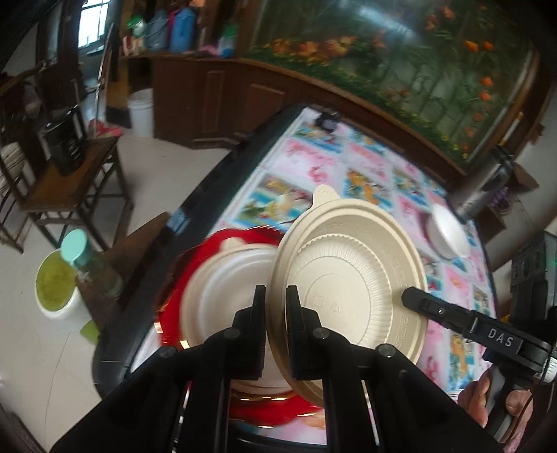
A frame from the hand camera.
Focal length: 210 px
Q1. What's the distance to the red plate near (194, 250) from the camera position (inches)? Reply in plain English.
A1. The red plate near (194, 250) lies at roughly 9.2 inches from the camera.

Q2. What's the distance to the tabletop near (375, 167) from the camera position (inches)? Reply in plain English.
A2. The tabletop near (375, 167) lies at roughly 19.8 inches from the camera.

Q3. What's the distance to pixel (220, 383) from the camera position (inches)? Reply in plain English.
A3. Pixel (220, 383) lies at roughly 2.1 inches from the camera.

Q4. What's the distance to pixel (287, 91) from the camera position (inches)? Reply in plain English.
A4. Pixel (287, 91) lies at roughly 43.9 inches from the camera.

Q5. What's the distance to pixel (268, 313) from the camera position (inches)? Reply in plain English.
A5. Pixel (268, 313) lies at roughly 4.1 inches from the camera.

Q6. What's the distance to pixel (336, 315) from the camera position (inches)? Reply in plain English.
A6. Pixel (336, 315) lies at roughly 6.2 inches from the camera.

